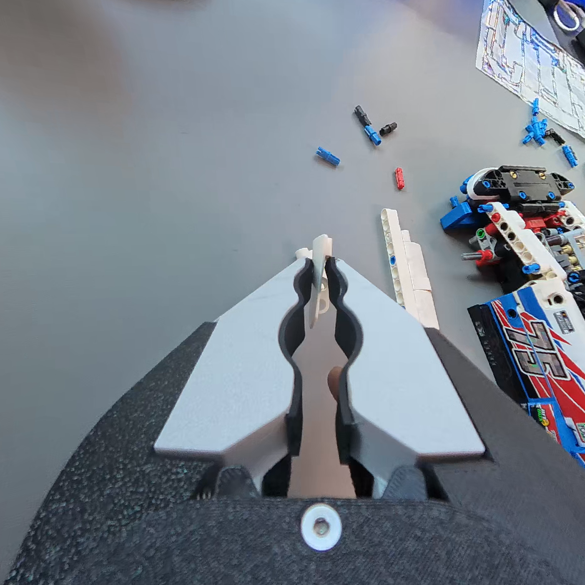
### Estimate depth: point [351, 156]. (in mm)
about 223 mm

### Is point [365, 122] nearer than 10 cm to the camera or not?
no

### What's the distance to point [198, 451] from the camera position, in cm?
about 6.6 cm

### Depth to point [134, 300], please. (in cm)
about 15.2 cm

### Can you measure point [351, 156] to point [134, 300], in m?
about 0.160 m

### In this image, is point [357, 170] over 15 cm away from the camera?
yes

